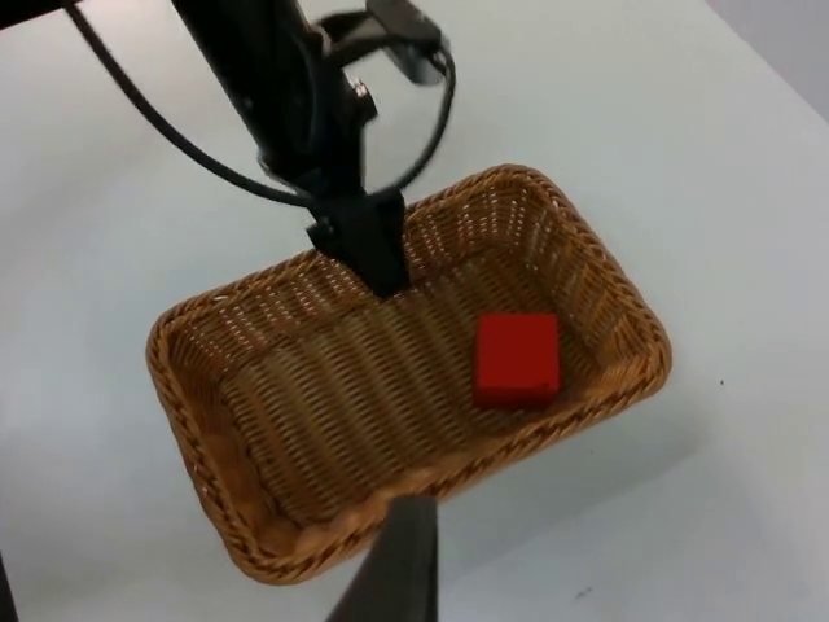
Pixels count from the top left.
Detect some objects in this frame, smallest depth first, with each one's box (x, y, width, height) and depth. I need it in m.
1. red cube: [473, 314, 87, 95]; 0.490 m
2. brown wicker basket: [148, 166, 523, 417]; 0.538 m

